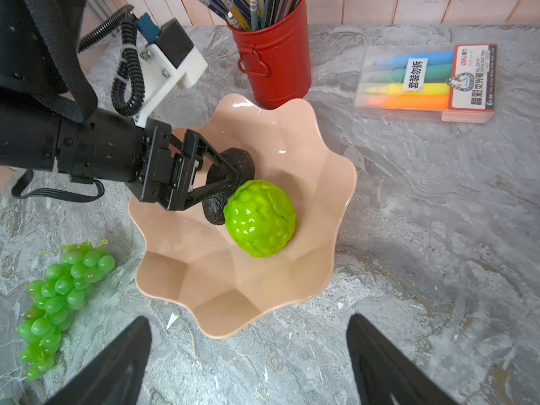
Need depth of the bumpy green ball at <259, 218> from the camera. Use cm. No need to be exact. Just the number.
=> 22
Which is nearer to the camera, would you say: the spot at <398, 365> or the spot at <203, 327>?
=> spot at <398, 365>
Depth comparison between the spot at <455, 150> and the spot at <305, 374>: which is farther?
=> spot at <455, 150>
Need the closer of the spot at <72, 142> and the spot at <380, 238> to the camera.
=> spot at <72, 142>
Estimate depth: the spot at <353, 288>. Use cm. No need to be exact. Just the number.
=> 24
